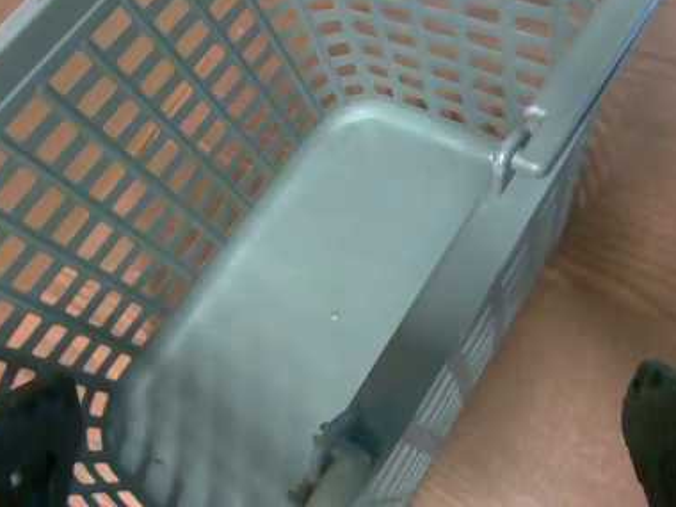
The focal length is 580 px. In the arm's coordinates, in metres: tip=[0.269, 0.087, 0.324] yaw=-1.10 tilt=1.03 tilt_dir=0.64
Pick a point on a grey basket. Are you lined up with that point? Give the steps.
Grey basket: at (212, 203)
Going straight down, the gripper lands at: (413, 445)
Error right in the picture ≈ -0.190 m
Error up in the picture ≈ 0.212 m
Picture right, in the arm's axes = (cos(yaw), sin(yaw)) = (cos(-1.10), sin(-1.10)) = (0.454, -0.891)
Picture up, in the arm's axes = (-sin(yaw), cos(yaw)) = (0.891, 0.454)
Move = error right × picture right + error up × picture up = -0.190 × (0.454, -0.891) + 0.212 × (0.891, 0.454) = (0.103, 0.266) m
New position = tip + move = (0.269, 0.087) + (0.103, 0.266) = (0.372, 0.353) m
Length of the move = √(0.103² + 0.266²) = 0.285 m
Lined up (within 0.02 m)? 0.285 ≥ 0.02, so no
